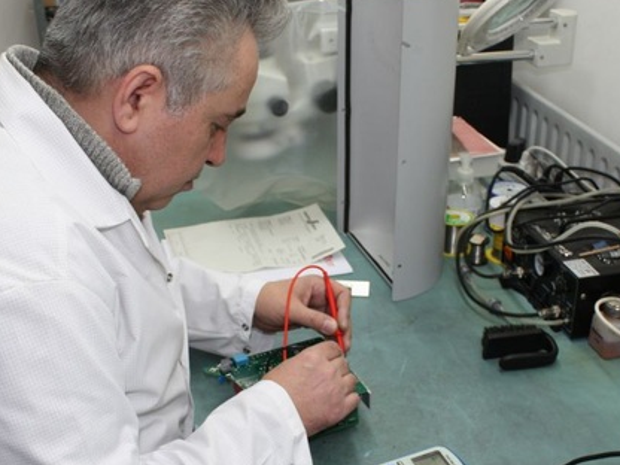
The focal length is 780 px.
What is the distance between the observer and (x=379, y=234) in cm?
133

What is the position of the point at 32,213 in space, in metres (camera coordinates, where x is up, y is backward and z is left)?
(0.02, -0.73, 0.26)

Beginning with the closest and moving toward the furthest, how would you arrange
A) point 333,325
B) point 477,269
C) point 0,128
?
point 0,128, point 333,325, point 477,269

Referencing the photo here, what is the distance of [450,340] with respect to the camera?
45.1 inches

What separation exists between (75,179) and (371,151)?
0.64 m

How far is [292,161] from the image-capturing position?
153cm

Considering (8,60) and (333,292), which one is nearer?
(8,60)

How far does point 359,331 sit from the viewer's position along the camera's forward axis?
3.87 feet

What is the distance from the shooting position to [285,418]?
863 millimetres

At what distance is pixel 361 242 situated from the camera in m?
1.43

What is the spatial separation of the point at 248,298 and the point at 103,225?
1.21 ft

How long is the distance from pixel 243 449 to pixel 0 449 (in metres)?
0.25

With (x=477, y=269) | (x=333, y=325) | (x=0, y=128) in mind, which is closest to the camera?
(x=0, y=128)

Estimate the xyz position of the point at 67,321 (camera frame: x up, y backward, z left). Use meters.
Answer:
(-0.08, -0.69, 0.21)

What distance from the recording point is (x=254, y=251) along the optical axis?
1394 mm

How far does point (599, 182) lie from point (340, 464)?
0.85m

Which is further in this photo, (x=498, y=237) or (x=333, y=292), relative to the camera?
(x=498, y=237)

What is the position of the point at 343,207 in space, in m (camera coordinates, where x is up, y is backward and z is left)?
(0.05, -1.47, -0.06)

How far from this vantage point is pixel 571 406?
3.29 ft

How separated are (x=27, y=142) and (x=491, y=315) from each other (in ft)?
2.39

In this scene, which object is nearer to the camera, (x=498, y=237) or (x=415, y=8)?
(x=415, y=8)

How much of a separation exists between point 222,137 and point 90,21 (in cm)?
20

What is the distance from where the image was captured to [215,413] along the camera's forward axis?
0.86m
